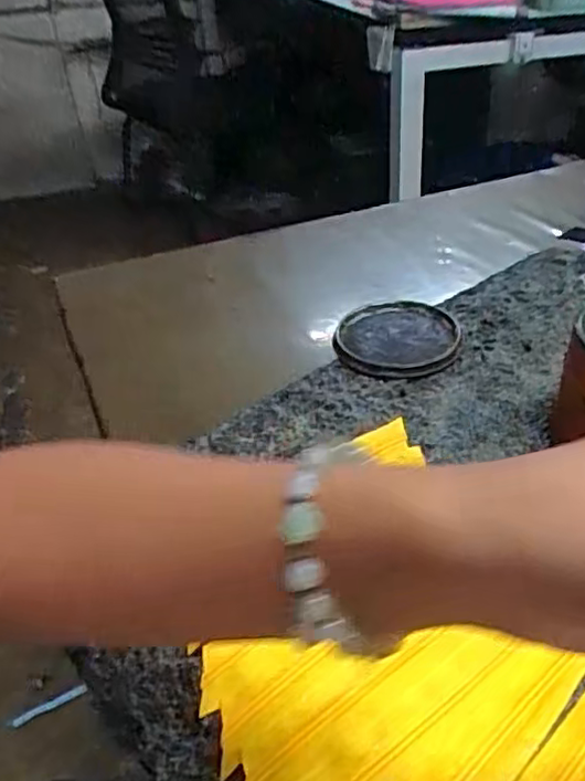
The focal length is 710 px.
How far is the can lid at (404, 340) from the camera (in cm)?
52.8
